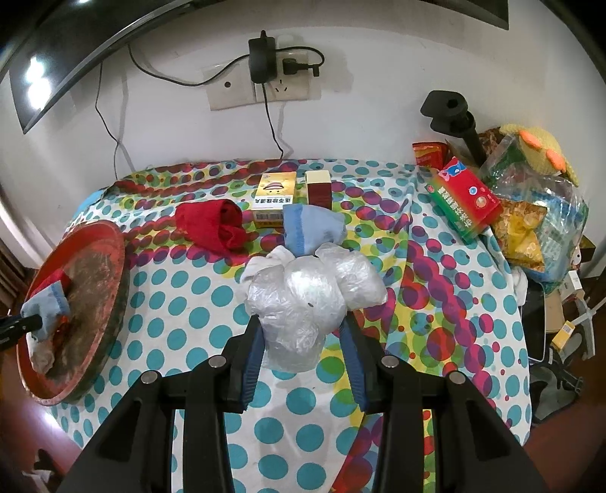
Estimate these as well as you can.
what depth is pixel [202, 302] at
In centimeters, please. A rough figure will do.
23
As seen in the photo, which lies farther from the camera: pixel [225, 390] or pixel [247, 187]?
pixel [247, 187]
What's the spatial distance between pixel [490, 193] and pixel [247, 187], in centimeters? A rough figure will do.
36
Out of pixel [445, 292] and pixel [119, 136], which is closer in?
pixel [445, 292]
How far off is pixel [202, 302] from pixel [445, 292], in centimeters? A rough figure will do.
26
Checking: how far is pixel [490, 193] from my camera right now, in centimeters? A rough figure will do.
21
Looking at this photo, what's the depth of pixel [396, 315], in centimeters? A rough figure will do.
21
